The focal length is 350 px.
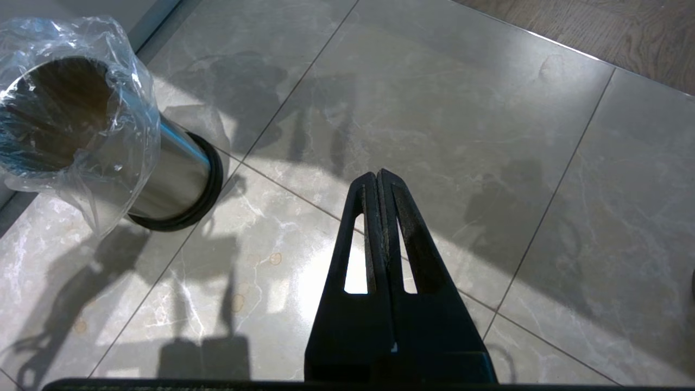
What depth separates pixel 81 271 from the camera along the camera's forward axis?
0.713 m

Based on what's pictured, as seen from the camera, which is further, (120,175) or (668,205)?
(668,205)

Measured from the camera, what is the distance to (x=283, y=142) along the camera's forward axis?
753 mm

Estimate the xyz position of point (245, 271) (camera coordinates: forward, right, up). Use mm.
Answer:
(685, -211, -146)

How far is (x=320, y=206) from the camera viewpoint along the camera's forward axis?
70.8 centimetres

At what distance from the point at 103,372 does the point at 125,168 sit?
1.253 feet

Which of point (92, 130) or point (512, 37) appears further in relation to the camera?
point (512, 37)

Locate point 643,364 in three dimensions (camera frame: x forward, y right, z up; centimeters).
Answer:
(58.5, 48.9, -28.1)

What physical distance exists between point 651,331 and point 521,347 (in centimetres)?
22.2

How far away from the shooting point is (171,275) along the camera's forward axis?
2.279ft

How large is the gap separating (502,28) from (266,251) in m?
0.710

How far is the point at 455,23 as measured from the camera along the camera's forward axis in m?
0.799

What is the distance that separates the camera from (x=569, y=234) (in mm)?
649

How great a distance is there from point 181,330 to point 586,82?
959mm

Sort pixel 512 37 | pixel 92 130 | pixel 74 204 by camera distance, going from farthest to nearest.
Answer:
pixel 512 37
pixel 92 130
pixel 74 204

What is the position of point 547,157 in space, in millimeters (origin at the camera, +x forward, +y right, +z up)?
(692, 387, 78)

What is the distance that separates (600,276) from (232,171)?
0.740 m

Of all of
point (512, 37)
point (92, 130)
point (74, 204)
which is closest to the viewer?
point (74, 204)

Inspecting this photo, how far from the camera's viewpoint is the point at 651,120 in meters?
0.697

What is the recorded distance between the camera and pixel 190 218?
0.710m

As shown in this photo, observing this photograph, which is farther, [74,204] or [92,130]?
[92,130]

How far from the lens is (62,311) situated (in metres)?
0.693

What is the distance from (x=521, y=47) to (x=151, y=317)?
0.955m
